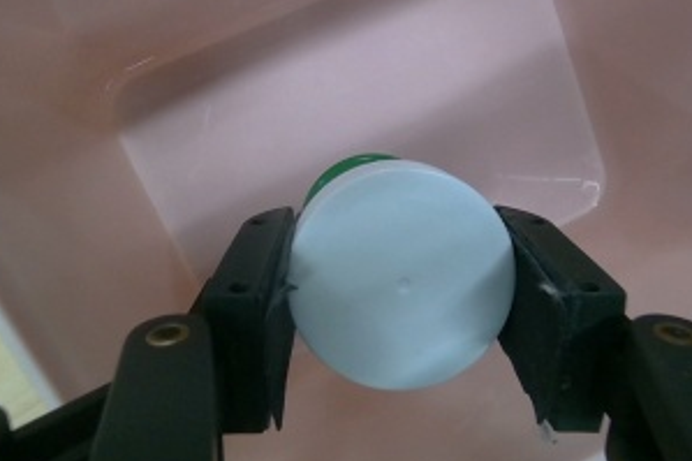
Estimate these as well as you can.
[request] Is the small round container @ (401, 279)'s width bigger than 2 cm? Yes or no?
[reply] Yes
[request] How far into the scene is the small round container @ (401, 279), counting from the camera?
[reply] 9.0 cm
